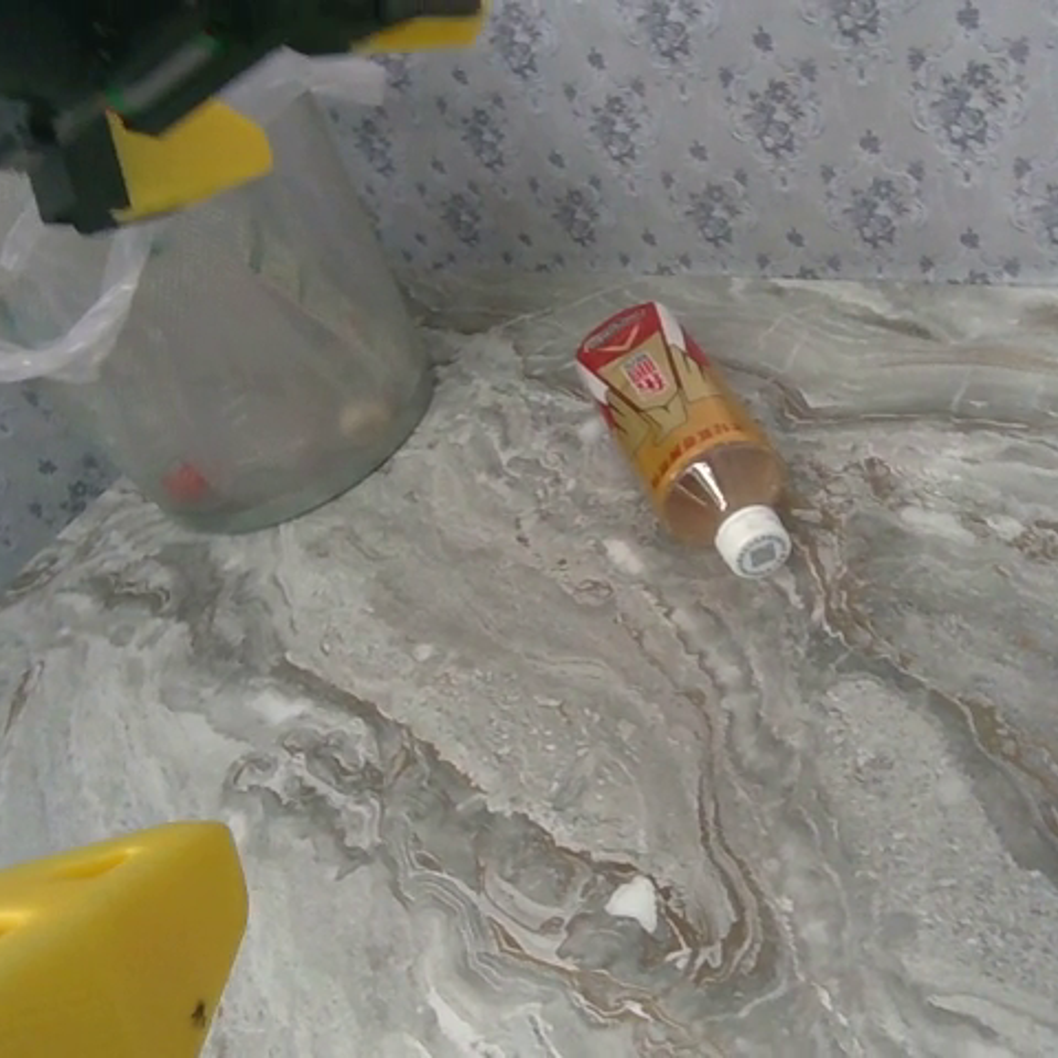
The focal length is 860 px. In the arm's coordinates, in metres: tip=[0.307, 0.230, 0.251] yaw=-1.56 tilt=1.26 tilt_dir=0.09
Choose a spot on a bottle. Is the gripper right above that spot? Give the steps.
Bottle: pixel (708, 468)
Where the gripper would land: below the picture
Offset right in the picture ≈ -0.018 m
Offset up in the picture ≈ 0.261 m
Picture right, in the arm's axes = (cos(yaw), sin(yaw)) = (cos(-1.56), sin(-1.56)) = (0.011, -1.000)
Picture up, in the arm's axes = (-sin(yaw), cos(yaw)) = (1.000, 0.011)
Move = offset right · picture right + offset up · picture up = -0.018 · (0.011, -1.000) + 0.261 · (1.000, 0.011) = (0.261, 0.021) m
Goal = tip + move = (0.307, 0.230) + (0.261, 0.021) = (0.568, 0.251) m
Length of the move = √(0.261² + 0.021²) = 0.262 m
Lined up (within 0.02 m)? 0.262 ≥ 0.02, so no
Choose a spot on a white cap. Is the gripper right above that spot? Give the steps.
White cap: pixel (752, 541)
Where the gripper would land: below the picture
Offset right in the picture ≈ -0.005 m
Offset up in the picture ≈ 0.225 m
Picture right, in the arm's axes = (cos(yaw), sin(yaw)) = (cos(-1.56), sin(-1.56)) = (0.011, -1.000)
Picture up, in the arm's axes = (-sin(yaw), cos(yaw)) = (1.000, 0.011)
Move = offset right · picture right + offset up · picture up = -0.005 · (0.011, -1.000) + 0.225 · (1.000, 0.011) = (0.225, 0.007) m
Goal = tip + move = (0.307, 0.230) + (0.225, 0.007) = (0.532, 0.237) m
Length of the move = √(0.225² + 0.007²) = 0.225 m
Lined up (within 0.02 m)? 0.225 ≥ 0.02, so no
